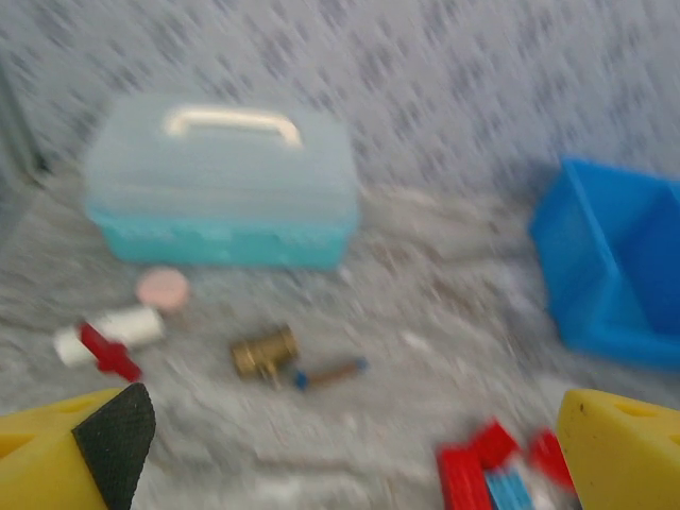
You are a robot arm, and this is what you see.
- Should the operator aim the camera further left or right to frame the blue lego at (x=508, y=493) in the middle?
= right
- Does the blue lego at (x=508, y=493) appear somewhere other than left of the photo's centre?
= yes
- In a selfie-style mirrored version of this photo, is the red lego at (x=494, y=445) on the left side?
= yes
